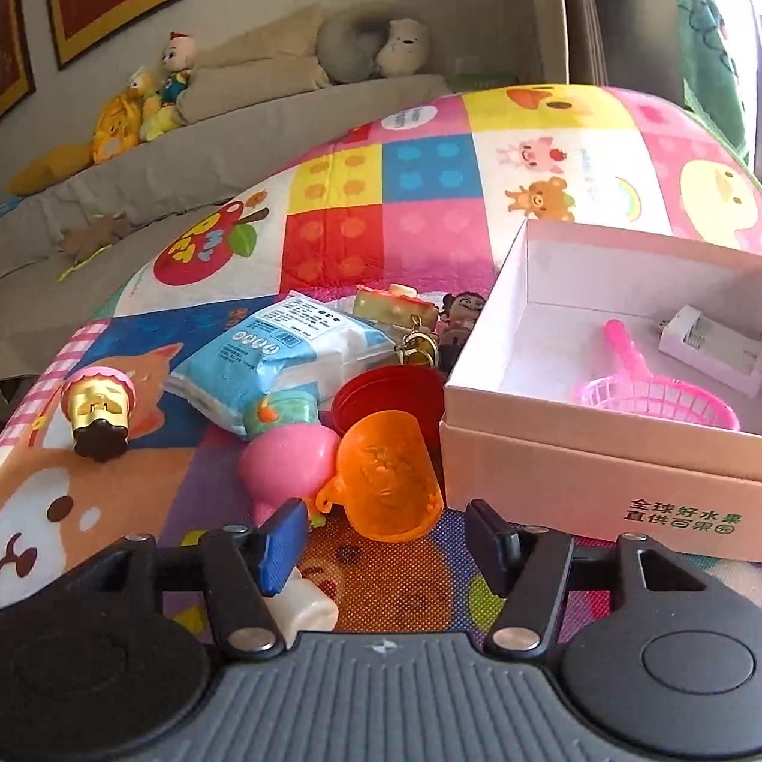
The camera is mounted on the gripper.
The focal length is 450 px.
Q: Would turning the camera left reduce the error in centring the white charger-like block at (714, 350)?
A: No
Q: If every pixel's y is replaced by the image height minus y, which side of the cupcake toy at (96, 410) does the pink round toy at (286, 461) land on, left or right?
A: Right
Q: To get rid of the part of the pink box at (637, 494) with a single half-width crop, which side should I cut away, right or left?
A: Right
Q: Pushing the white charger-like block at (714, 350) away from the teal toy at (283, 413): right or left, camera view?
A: Right
